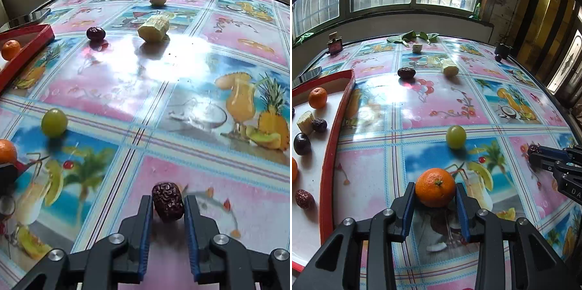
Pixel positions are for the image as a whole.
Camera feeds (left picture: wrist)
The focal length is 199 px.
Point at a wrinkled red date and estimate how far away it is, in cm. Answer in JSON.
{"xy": [168, 202], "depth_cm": 11.4}
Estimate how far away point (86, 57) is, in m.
0.213
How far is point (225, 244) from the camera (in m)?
0.074
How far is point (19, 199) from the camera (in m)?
0.130
